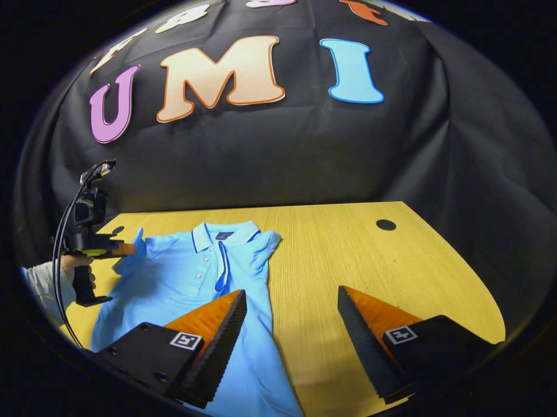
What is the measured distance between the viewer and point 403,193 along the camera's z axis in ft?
1.88

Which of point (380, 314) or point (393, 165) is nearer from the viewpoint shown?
point (380, 314)

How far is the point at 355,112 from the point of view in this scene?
0.42m

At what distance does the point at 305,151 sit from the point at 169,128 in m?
0.39

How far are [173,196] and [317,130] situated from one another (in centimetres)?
48.5

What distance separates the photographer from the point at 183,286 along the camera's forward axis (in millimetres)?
274

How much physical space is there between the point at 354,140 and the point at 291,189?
0.25 m

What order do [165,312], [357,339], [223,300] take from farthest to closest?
[165,312]
[223,300]
[357,339]

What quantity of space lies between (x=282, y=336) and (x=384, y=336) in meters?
0.19

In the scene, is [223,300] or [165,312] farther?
[165,312]

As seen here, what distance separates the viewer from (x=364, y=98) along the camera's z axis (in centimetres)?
39.4

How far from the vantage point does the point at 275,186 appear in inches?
20.84

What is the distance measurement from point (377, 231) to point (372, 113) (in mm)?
379

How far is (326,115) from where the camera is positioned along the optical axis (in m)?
0.42

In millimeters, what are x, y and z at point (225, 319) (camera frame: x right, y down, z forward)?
(-34, 78, 92)

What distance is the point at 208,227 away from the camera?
0.46 meters

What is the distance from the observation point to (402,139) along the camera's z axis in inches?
18.23

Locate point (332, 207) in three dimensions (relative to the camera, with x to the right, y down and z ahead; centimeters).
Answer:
(15.9, -0.3, 53.3)

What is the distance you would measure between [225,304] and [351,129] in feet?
1.72

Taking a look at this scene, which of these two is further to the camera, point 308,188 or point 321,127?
point 308,188

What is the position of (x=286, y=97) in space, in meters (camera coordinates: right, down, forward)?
(0.016, -0.323, 0.396)

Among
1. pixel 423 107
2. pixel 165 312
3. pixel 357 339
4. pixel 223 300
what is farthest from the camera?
pixel 423 107

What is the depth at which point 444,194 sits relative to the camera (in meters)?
0.56
